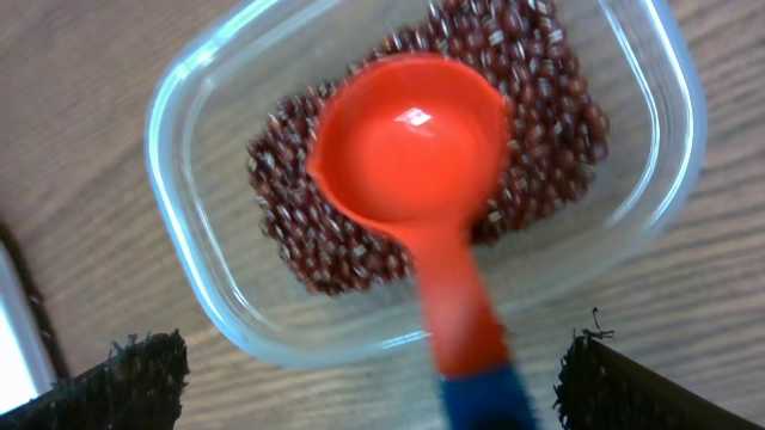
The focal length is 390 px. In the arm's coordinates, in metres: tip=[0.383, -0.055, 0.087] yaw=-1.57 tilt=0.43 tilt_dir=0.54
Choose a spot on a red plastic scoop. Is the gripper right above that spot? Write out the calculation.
Red plastic scoop: pixel (408, 161)
Going straight down, the gripper lands at: (425, 274)
Error right in the image ≈ -0.004 m
Error up in the image ≈ 0.052 m
Image right, in the arm's axes = (cos(yaw), sin(yaw)) = (cos(-1.57), sin(-1.57)) = (0.001, -1.000)
Image up, in the arm's axes = (-sin(yaw), cos(yaw)) = (1.000, 0.001)
Move = error right · image right + error up · image up = -0.004 · (0.001, -1.000) + 0.052 · (1.000, 0.001) = (0.052, 0.004) m
New position = tip + move = (0.383, -0.055) + (0.052, 0.004) = (0.435, -0.051) m
Length of the move = √(0.052² + 0.004²) = 0.052 m
Lined up (within 0.02 m)? 0.052 ≥ 0.02, so no
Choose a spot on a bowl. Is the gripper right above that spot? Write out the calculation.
Bowl: pixel (282, 45)
Going straight down, the gripper lands at: (425, 274)
Error right in the image ≈ -0.075 m
Error up in the image ≈ 0.114 m
Image right, in the arm's axes = (cos(yaw), sin(yaw)) = (cos(-1.57), sin(-1.57)) = (0.001, -1.000)
Image up, in the arm's axes = (-sin(yaw), cos(yaw)) = (1.000, 0.001)
Move = error right · image right + error up · image up = -0.075 · (0.001, -1.000) + 0.114 · (1.000, 0.001) = (0.114, 0.075) m
New position = tip + move = (0.383, -0.055) + (0.114, 0.075) = (0.497, 0.020) m
Length of the move = √(0.114² + 0.075²) = 0.136 m
Lined up (within 0.02 m)? 0.136 ≥ 0.02, so no
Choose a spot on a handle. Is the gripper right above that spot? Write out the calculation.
Handle: pixel (471, 351)
Going straight down, the gripper lands at: (425, 274)
Error right in the image ≈ 0.022 m
Error up in the image ≈ -0.002 m
Image right, in the arm's axes = (cos(yaw), sin(yaw)) = (cos(-1.57), sin(-1.57)) = (0.001, -1.000)
Image up, in the arm's axes = (-sin(yaw), cos(yaw)) = (1.000, 0.001)
Move = error right · image right + error up · image up = 0.022 · (0.001, -1.000) + (-0.002) · (1.000, 0.001) = (-0.002, -0.022) m
New position = tip + move = (0.383, -0.055) + (-0.002, -0.022) = (0.381, -0.077) m
Length of the move = √((-0.002)² + (-0.022)²) = 0.022 m
Lined up (within 0.02 m)? 0.022 ≥ 0.02, so no
